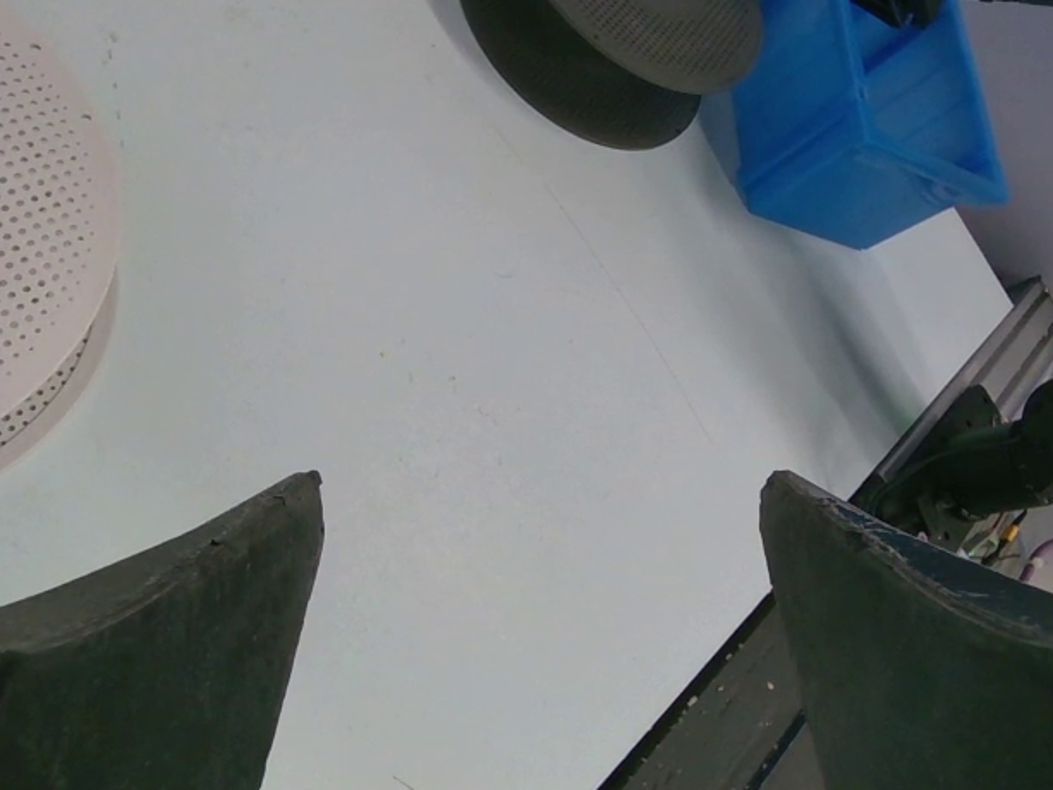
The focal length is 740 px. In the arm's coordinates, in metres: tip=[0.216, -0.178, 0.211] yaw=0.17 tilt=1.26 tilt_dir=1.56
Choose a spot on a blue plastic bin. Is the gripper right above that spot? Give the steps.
Blue plastic bin: at (864, 141)
Spot straight below the gripper: (317, 580)
Gap right in the image ~ 0.285 m
Gap up in the image ~ 0.269 m
Image right, in the arm's axes = (cos(yaw), sin(yaw)) = (cos(0.17), sin(0.17)) = (0.986, 0.169)
Image up, in the arm's axes = (-sin(yaw), cos(yaw)) = (-0.169, 0.986)
Move = gap right * image right + gap up * image up = 0.285 * (0.986, 0.169) + 0.269 * (-0.169, 0.986) = (0.236, 0.313) m
Goal = tip + move = (0.216, -0.178) + (0.236, 0.313) = (0.452, 0.135) m
Distance to move = sqrt(0.236**2 + 0.313**2) = 0.392 m
Lined up (within 0.02 m)? 0.392 >= 0.02, so no
